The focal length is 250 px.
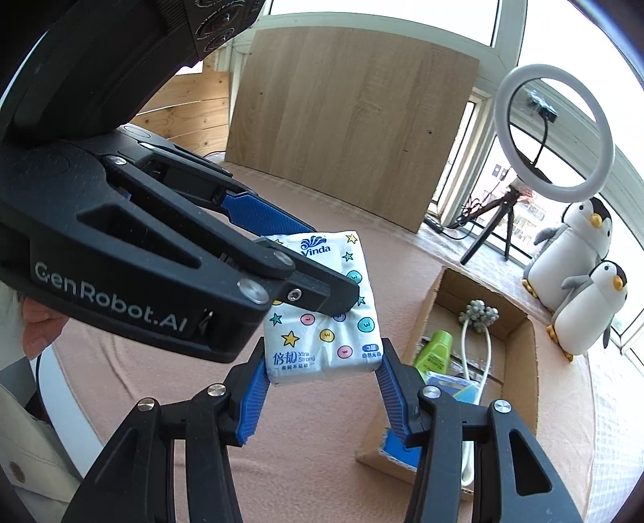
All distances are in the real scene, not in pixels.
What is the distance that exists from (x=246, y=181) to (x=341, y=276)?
20.73 inches

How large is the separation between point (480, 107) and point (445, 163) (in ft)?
0.59

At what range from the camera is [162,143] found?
0.258 ft

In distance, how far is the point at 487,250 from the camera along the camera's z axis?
514 millimetres

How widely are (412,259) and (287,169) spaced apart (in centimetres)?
35.5

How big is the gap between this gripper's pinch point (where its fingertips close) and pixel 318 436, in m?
0.13

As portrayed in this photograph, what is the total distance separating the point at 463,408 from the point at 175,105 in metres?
0.76

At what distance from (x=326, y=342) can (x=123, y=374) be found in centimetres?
24.6

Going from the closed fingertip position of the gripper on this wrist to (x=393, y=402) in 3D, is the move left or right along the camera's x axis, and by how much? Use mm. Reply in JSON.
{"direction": "right", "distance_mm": 24}

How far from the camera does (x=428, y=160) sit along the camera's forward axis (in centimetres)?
40.7

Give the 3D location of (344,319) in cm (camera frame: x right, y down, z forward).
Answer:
(0.9, 1.7, 10.3)

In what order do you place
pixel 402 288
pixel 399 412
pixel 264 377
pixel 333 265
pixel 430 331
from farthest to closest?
pixel 402 288 > pixel 430 331 > pixel 333 265 > pixel 264 377 > pixel 399 412

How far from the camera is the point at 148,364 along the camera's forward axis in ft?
0.68

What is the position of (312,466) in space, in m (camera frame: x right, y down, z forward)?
(-0.009, 0.166, 0.175)

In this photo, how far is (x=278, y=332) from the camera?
0.10 metres

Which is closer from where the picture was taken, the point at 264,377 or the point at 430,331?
the point at 264,377

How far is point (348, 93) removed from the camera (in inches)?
15.97

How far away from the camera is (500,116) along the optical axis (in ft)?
0.98

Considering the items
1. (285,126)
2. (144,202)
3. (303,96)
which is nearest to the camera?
(144,202)

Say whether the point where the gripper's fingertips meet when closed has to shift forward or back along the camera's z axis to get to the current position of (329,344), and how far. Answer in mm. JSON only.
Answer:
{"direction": "back", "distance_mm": 30}

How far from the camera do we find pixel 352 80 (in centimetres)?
38.7

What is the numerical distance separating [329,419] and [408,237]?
0.37 m

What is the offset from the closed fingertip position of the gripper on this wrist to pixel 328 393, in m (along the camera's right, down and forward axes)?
(0.004, 0.077, 0.101)

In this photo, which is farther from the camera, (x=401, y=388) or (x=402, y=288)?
(x=402, y=288)

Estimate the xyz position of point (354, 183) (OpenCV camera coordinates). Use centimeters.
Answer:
(6.6, -20.2, 49.4)

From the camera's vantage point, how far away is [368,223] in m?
0.47
